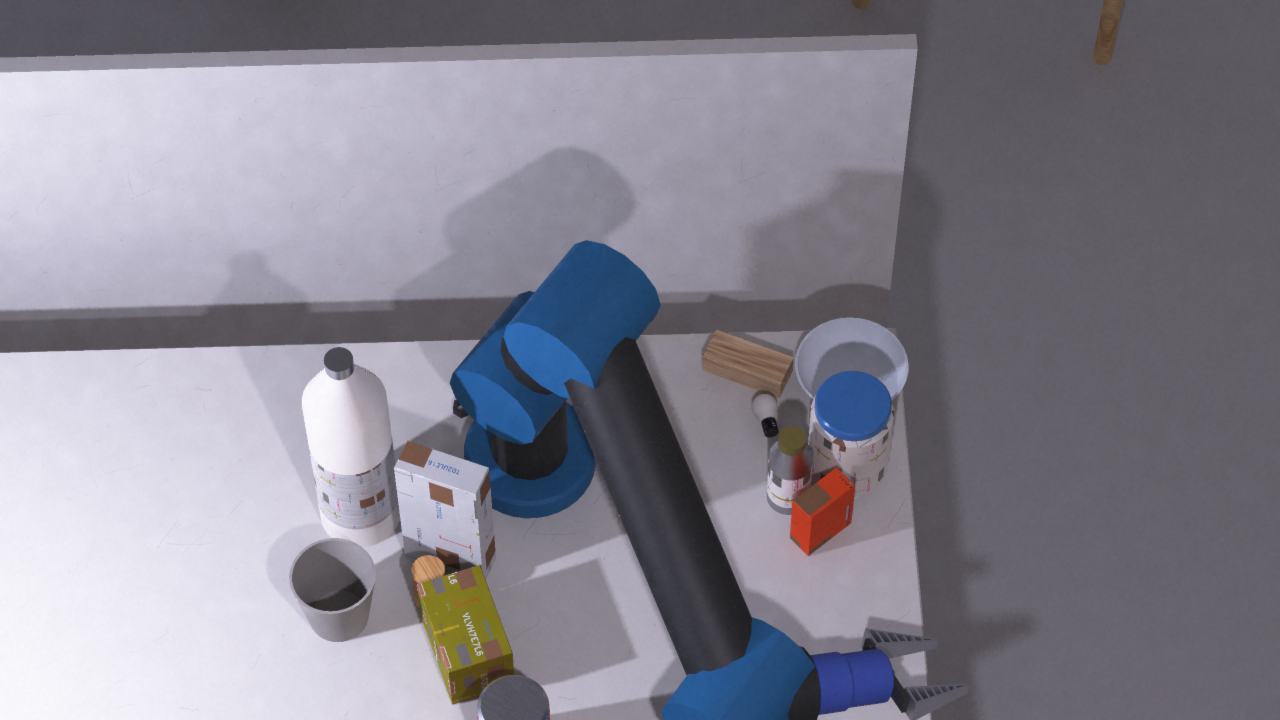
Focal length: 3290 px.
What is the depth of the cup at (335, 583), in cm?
348.5
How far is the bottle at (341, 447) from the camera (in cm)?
340.9
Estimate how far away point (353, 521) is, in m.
3.522
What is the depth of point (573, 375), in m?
3.270
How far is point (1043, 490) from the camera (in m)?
4.585
